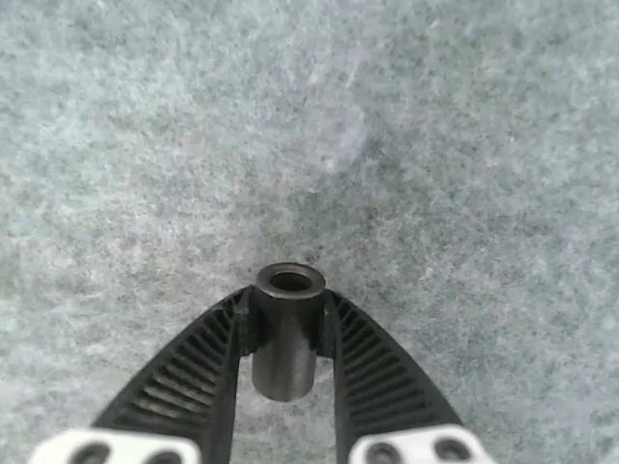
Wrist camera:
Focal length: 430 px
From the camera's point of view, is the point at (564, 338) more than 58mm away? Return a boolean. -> true
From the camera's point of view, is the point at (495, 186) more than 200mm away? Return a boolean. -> false
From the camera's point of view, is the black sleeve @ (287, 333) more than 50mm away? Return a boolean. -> true
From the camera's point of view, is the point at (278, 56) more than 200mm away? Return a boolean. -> false
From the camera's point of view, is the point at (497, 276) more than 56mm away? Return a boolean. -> true
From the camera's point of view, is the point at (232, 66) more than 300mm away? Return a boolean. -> false
